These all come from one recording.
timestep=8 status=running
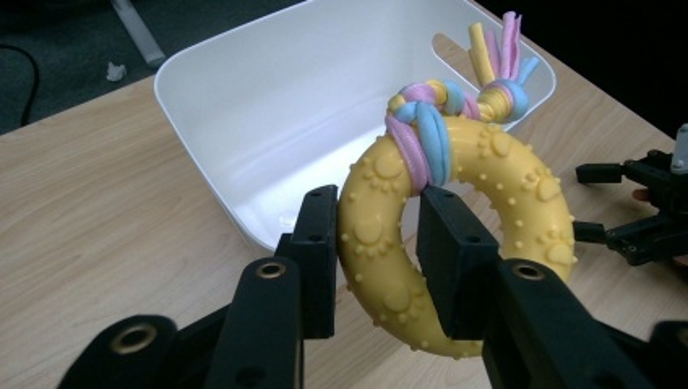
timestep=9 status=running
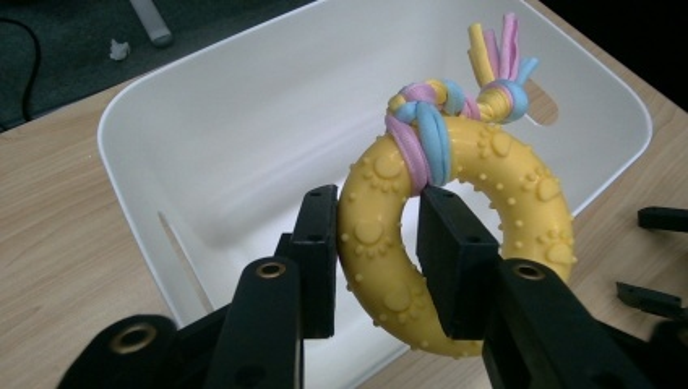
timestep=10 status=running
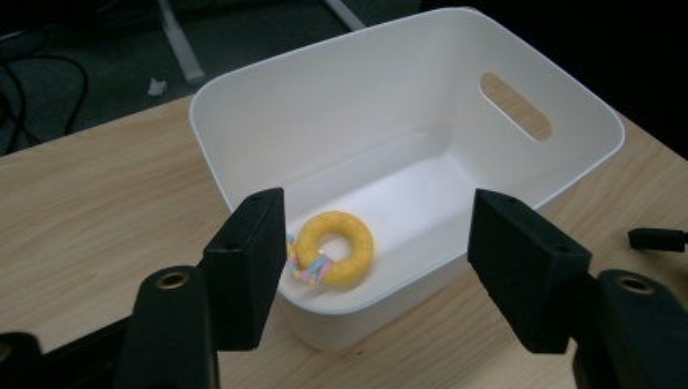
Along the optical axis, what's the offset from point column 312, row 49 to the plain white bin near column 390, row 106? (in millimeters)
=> By about 103 mm.
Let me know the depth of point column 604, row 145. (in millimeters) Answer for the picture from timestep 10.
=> Estimated at 246 mm.
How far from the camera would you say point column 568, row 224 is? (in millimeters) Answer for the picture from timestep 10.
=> Roughly 366 mm from the viewpoint.
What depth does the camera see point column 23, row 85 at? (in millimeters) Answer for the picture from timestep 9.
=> Maybe 1103 mm.
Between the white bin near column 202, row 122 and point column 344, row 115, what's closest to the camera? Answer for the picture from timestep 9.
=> The white bin near column 202, row 122 is closer to the camera.
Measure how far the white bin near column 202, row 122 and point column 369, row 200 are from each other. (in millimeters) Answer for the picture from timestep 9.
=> Approximately 176 mm.
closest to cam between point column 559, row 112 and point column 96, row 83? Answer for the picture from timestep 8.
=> Pretty sure it's point column 559, row 112.
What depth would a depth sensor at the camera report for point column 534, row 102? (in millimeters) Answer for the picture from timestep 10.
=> I'd estimate 289 mm.
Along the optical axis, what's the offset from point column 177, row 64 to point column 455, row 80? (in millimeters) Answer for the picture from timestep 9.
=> Point column 455, row 80 sits 115 mm further back.
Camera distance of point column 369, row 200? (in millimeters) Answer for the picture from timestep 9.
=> Estimated at 82 mm.
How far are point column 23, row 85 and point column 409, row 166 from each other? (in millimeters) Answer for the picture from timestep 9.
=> The distance is about 1484 mm.
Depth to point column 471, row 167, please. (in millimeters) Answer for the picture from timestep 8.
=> 88 mm, roughly.
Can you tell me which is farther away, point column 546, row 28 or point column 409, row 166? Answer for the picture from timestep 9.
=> Point column 546, row 28, by depth.
